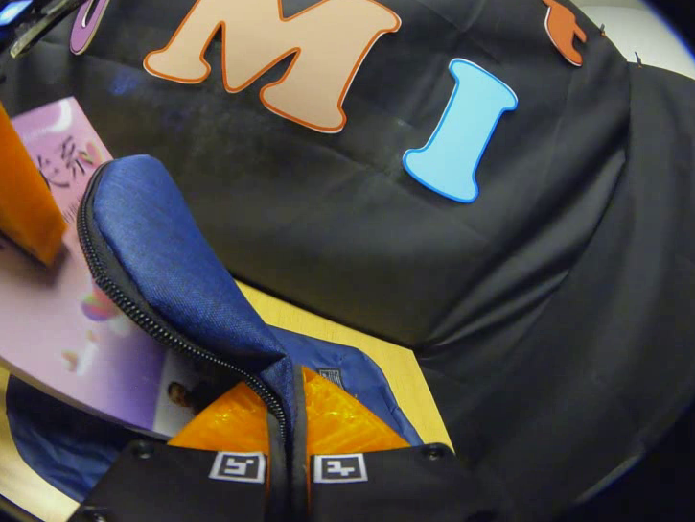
est. distance the surface at (316, 457) to the surface at (384, 344) (centimetres) = 61.5
the surface at (299, 145) range from camera (centimetres) = 46.9
the surface at (337, 110) depth (from camera) (centimetres) = 44.8
the surface at (336, 325) depth from viewpoint (centimetres) = 63.4
estimated depth of the surface at (316, 457) (centimetres) = 7.1
